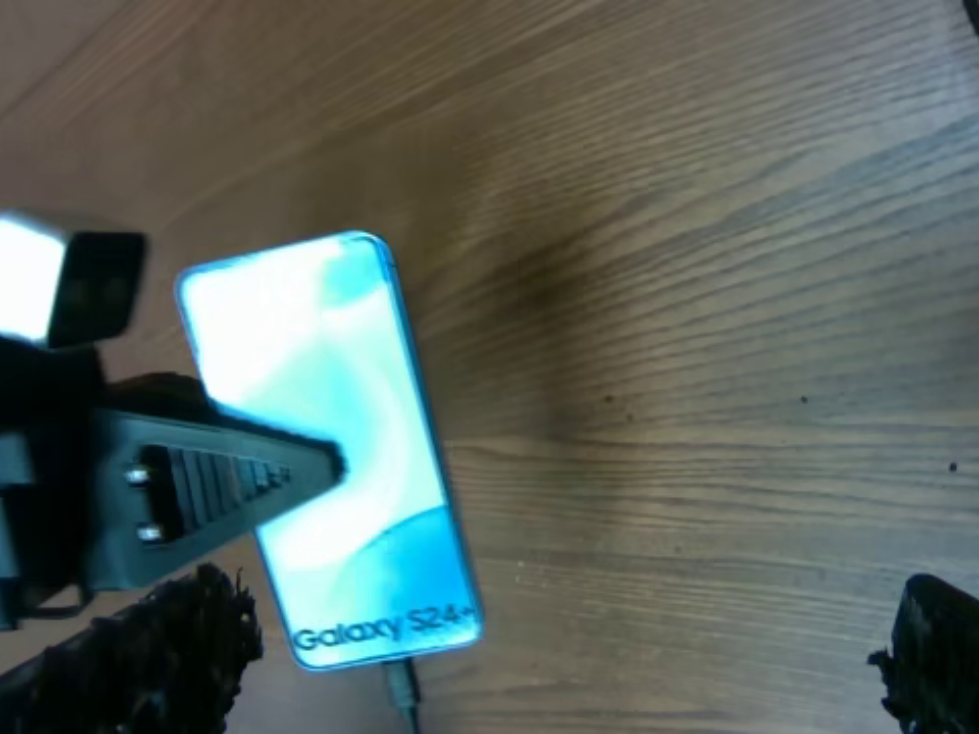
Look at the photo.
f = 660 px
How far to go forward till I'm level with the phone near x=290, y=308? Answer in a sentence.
In the gripper's forward direction, the gap from the tips to the phone measures 14.6 cm.
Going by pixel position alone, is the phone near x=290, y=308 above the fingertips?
Yes.
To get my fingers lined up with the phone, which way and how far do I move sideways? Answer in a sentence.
Compared with the fingertips, the phone sits off to the side by 10.2 cm left.
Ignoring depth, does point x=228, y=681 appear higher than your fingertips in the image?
No.
